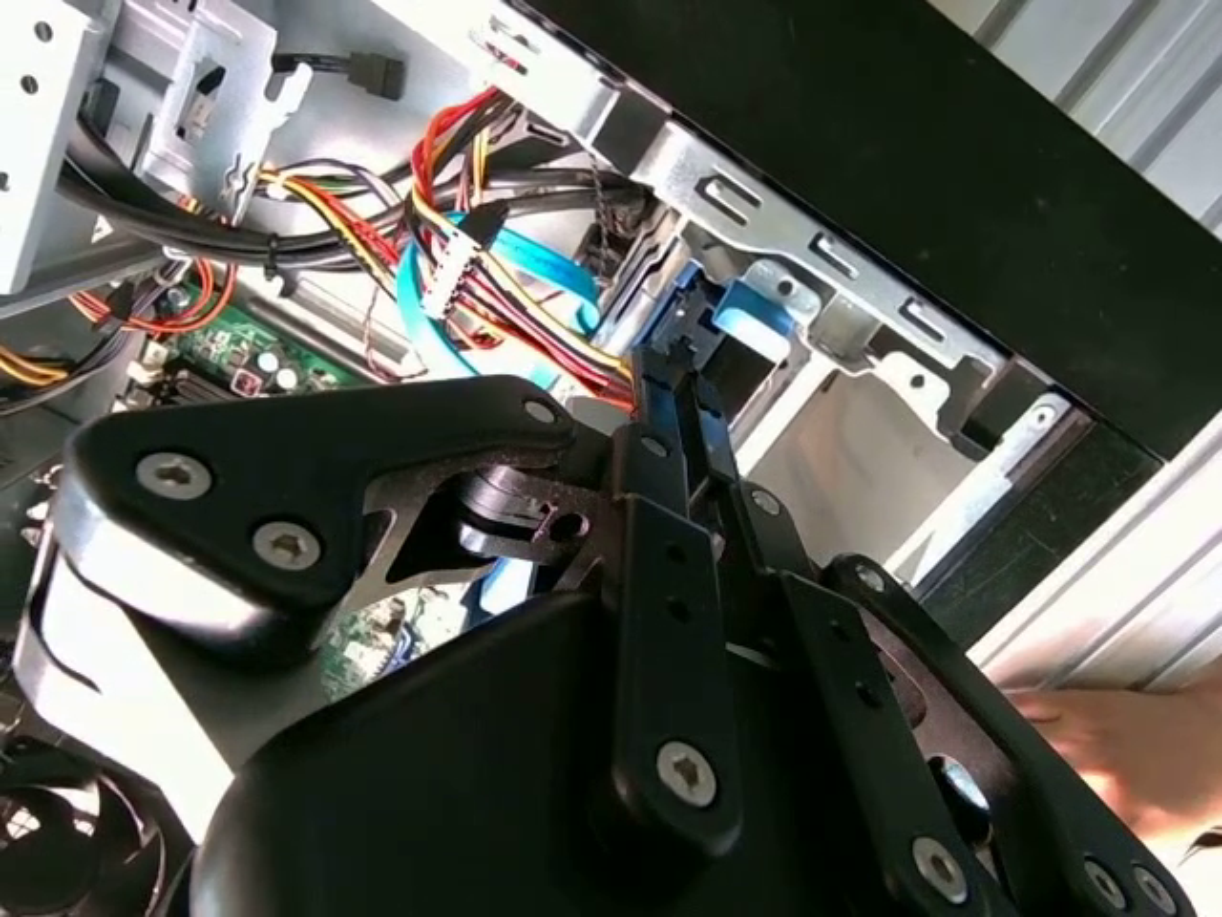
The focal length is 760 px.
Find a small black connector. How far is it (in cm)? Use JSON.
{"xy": [379, 75], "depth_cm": 27.7}
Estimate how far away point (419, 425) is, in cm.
9.6
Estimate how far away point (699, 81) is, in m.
0.125
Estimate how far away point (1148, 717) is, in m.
0.381
